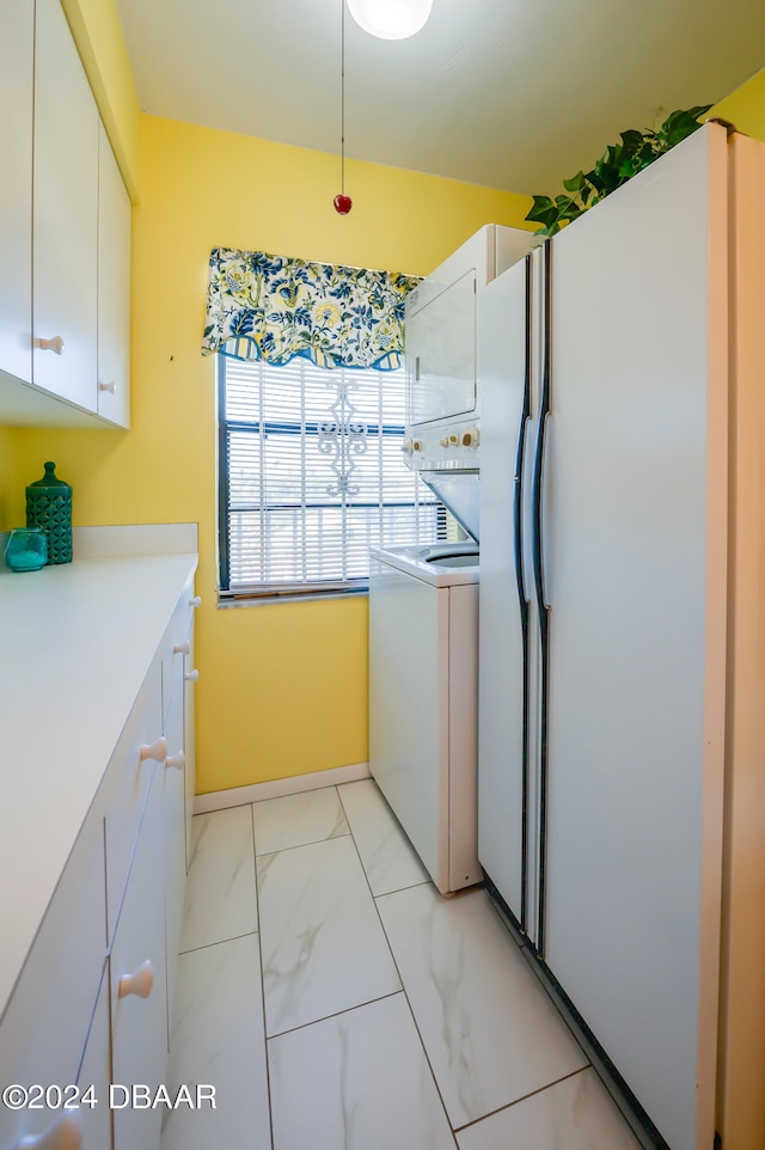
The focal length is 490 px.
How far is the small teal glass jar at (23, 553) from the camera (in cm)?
158.3
